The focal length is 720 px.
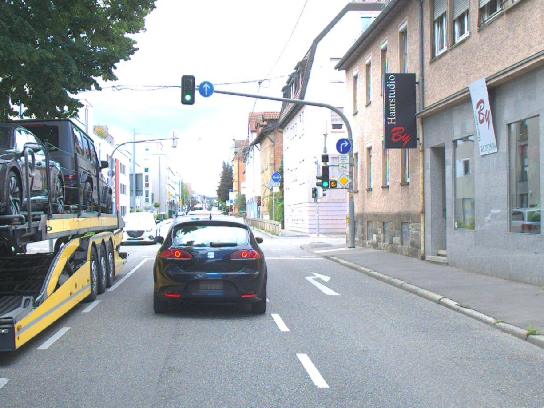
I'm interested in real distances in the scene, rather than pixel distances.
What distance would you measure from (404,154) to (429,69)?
3.48m

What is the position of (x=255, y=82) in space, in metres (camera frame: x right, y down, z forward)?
(-0.85, -5.88, 36.60)

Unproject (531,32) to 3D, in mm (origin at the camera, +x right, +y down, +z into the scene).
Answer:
(4840, -3051, 13670)

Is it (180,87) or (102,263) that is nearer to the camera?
(102,263)

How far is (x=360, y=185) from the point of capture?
28.4 meters

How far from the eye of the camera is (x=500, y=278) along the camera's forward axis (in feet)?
48.5

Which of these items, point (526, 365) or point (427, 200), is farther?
point (427, 200)

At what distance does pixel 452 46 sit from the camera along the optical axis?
1783 centimetres

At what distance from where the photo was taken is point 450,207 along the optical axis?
1801 cm

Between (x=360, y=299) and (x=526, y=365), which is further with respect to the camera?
(x=360, y=299)

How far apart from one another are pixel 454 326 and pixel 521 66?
5730 millimetres

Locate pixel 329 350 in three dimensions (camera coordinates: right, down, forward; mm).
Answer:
(645, 1574, 8099)

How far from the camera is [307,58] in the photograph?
4578 cm

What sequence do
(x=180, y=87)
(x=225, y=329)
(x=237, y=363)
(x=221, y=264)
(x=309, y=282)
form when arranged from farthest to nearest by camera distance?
(x=180, y=87) > (x=309, y=282) > (x=221, y=264) > (x=225, y=329) > (x=237, y=363)

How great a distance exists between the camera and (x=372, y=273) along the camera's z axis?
701 inches

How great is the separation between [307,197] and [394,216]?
66.4ft

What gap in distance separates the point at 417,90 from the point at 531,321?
462 inches

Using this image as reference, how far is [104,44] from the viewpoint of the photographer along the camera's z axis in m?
19.3

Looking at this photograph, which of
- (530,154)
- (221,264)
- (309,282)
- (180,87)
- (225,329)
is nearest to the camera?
(225,329)

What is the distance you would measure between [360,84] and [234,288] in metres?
19.7

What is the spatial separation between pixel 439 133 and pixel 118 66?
831 centimetres

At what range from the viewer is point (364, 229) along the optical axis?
2759 centimetres

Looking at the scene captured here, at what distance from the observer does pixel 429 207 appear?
64.5 ft
